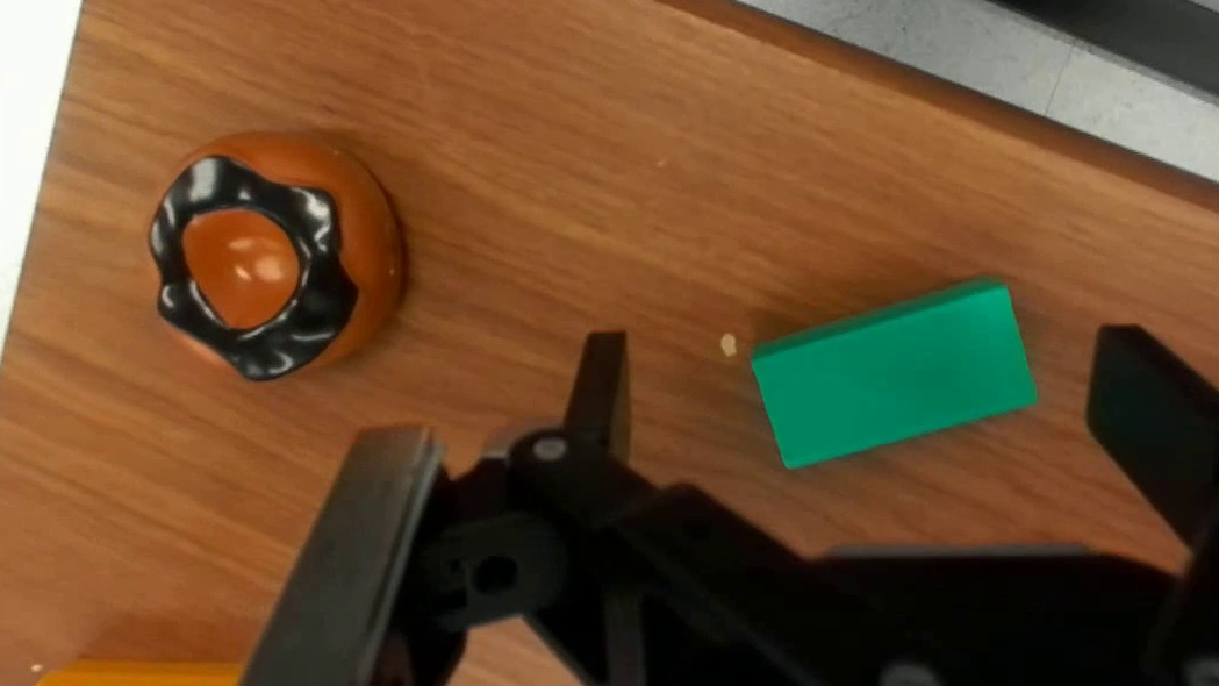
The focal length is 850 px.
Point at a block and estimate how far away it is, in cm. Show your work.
Pixel: (895, 378)
Edges: (766, 410), (1022, 337)
Apparent size = √((1022 − 766)² + (410 − 337)²) = 266 px
Real size ≈ 6.0 cm
Depth = focal length × real size ÷ apparent size = 850 × 6.0 ÷ 266 = 19.2 cm
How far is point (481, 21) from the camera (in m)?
0.210
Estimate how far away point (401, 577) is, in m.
0.093
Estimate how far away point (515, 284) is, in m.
0.220
